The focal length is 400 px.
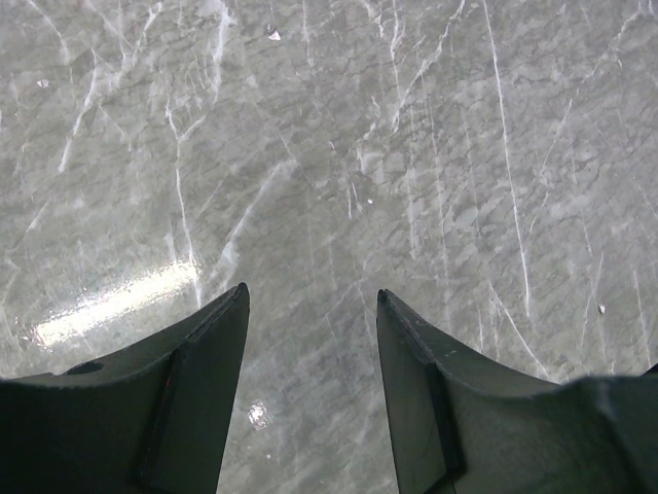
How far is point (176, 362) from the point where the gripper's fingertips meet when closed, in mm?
71

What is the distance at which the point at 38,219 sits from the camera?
0.897 feet

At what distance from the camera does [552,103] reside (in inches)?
15.46

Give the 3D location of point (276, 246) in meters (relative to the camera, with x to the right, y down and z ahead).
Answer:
(-0.039, -0.002, 0.310)

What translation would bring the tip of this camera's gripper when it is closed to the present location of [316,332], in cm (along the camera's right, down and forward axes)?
(-0.3, 4.6, 15.9)

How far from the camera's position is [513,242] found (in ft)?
1.182

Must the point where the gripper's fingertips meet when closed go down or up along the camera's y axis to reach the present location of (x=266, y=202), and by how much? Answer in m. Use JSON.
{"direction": "up", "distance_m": 0.054}

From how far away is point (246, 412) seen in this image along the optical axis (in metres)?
0.289

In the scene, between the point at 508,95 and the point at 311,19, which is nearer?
the point at 311,19

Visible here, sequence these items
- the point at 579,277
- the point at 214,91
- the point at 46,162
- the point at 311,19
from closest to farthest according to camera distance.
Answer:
the point at 46,162, the point at 214,91, the point at 311,19, the point at 579,277

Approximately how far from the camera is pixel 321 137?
331mm

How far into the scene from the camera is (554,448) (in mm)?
40

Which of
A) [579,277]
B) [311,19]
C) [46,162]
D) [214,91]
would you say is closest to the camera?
[46,162]

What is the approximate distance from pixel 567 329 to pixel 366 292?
19.4cm

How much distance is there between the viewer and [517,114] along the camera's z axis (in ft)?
1.249

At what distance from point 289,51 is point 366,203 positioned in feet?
0.466

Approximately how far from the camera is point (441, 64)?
36.8 centimetres

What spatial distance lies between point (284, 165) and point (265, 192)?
0.090 feet

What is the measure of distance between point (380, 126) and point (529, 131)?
0.152 m

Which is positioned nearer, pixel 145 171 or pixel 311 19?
pixel 145 171

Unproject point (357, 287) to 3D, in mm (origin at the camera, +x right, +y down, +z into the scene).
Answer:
(24, 30, 321)

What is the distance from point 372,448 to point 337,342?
0.279 ft

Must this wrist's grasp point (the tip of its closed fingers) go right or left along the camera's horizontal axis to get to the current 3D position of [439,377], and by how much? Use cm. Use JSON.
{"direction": "right", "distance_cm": 2.6}

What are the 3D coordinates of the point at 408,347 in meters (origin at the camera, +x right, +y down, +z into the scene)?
(0.019, 0.023, 0.093)

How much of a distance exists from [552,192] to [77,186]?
1.318 ft

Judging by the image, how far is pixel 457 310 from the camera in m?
0.338

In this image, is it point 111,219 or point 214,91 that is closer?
point 111,219
